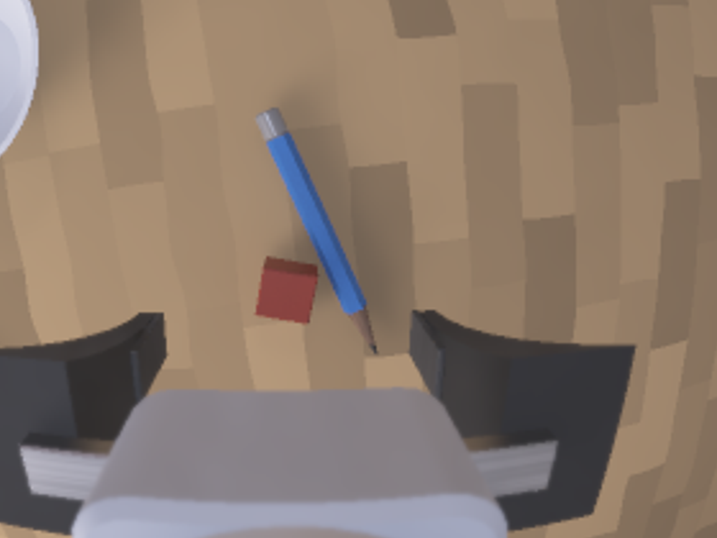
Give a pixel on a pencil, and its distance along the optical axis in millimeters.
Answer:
(316,219), 221 millimeters

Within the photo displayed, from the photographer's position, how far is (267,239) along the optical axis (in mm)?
232

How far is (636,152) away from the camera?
0.238m

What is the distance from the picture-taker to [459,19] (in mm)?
213

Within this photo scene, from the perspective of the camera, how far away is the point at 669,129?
23.6cm

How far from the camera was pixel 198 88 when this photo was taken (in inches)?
8.31

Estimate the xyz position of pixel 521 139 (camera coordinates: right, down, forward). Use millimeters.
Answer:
(74, -57, 230)

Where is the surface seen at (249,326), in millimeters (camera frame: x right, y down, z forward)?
(-50, 27, 243)

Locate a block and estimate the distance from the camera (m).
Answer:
(288, 290), 0.220 m

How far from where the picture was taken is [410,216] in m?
0.235

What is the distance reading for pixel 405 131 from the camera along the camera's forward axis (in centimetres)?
22.5

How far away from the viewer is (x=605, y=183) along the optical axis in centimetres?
24.0
